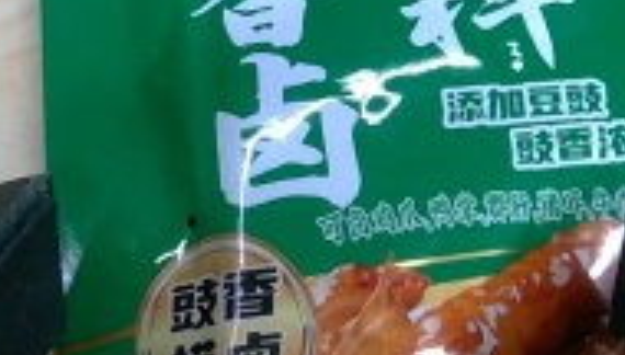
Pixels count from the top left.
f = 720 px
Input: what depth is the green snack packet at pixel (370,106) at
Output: The depth is 10.2 centimetres.
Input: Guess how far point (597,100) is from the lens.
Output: I'd estimate 10.9 centimetres.
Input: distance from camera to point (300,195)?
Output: Depth: 9.3 centimetres.
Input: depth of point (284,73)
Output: Maybe 9.8 centimetres.
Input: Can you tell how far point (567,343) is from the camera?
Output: 8.9 centimetres, roughly.
